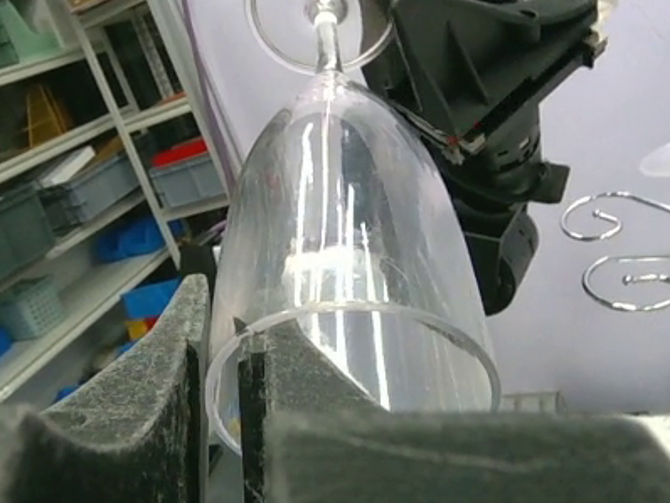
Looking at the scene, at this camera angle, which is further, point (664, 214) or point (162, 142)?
point (162, 142)

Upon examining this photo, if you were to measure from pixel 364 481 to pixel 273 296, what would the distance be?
0.301 ft

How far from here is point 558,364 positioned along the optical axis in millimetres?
834

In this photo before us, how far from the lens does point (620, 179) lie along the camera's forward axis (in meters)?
0.71

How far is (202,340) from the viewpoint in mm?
104

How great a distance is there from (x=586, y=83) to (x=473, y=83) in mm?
434

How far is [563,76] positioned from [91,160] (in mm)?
2478

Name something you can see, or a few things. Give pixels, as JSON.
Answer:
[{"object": "bowl", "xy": [345, 238]}]

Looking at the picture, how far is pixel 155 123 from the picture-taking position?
2651 millimetres

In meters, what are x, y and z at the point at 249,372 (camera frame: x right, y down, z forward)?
(-0.012, 0.017, 0.092)

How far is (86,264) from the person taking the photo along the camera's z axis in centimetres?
279.4

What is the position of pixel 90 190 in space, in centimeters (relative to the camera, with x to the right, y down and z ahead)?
(-94.1, -23.1, 245.6)

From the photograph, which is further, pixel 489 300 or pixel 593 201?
pixel 593 201

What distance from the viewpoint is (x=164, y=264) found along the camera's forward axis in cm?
281.5

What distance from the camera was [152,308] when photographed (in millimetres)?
2651

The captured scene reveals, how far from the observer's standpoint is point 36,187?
216.3 centimetres

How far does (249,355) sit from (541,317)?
2.497ft
